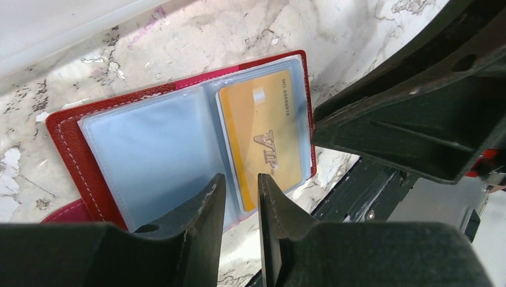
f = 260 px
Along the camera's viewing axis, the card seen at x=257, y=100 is 167 millimeters out.
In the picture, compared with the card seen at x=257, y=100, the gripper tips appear lower.
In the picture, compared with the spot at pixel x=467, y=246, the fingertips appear higher.
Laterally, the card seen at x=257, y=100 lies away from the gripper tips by 9 millimeters to the right.
